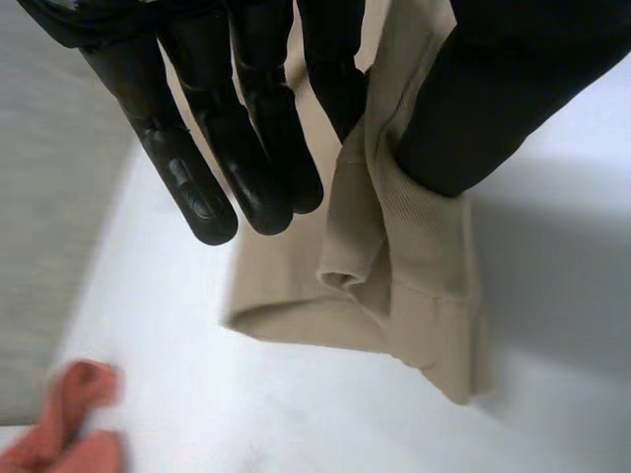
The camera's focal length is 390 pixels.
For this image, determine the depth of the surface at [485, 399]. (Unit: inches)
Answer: The surface at [485, 399] sits about 6.3 in away.
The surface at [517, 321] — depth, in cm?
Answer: The camera is 15.9 cm from the surface at [517, 321].
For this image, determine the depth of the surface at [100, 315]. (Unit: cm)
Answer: About 55.7 cm.
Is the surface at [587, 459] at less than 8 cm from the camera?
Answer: no
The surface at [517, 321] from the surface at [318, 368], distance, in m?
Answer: Roughly 0.110 m.
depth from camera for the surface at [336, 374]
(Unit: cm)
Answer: The depth is 21.2 cm.
